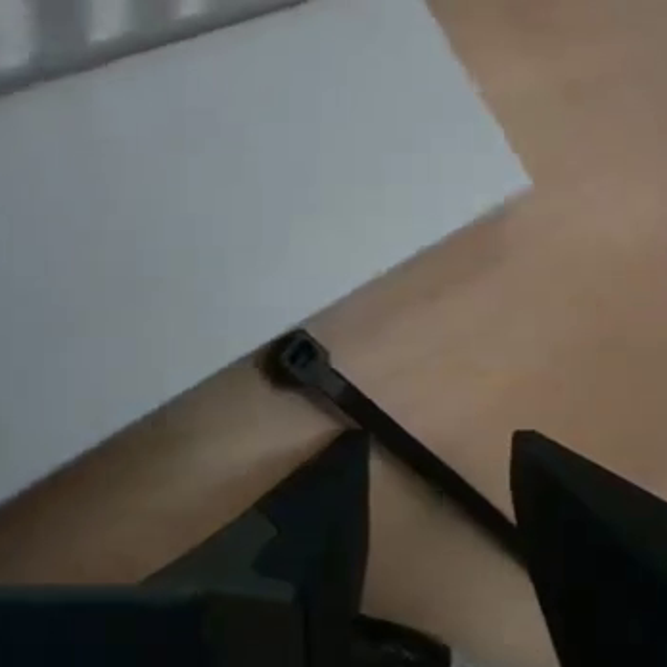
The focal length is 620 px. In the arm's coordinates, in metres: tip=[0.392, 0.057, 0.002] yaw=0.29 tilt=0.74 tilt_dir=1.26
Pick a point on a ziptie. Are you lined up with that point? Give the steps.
Ziptie: at (388, 437)
Going straight down, the gripper lands at: (440, 458)
Error right in the image ≈ -0.010 m
Error up in the image ≈ 0.003 m
Image right, in the arm's axes = (cos(yaw), sin(yaw)) = (cos(0.29), sin(0.29)) = (0.958, 0.286)
Image up, in the arm's axes = (-sin(yaw), cos(yaw)) = (-0.286, 0.958)
Move = error right · image right + error up · image up = -0.010 · (0.958, 0.286) + 0.003 · (-0.286, 0.958) = (-0.010, 0.000) m
Goal = tip + move = (0.392, 0.057) + (-0.010, 0.000) = (0.382, 0.057) m
Distance to move = √((-0.010)² + 0.000²) = 0.010 m
Lined up (within 0.02 m)? 0.010 < 0.02, so yes
